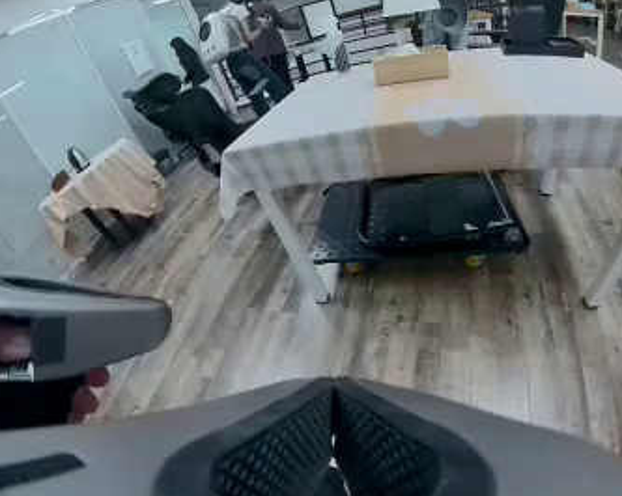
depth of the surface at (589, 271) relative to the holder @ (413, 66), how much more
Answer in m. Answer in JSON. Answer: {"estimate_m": 0.139}
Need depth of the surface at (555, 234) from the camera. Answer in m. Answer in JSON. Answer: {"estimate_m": 1.041}
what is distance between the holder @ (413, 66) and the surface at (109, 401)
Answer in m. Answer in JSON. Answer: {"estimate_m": 1.973}
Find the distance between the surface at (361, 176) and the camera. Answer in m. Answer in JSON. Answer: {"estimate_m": 0.676}
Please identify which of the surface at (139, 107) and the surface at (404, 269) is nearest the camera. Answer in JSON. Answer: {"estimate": "surface at (404, 269)"}
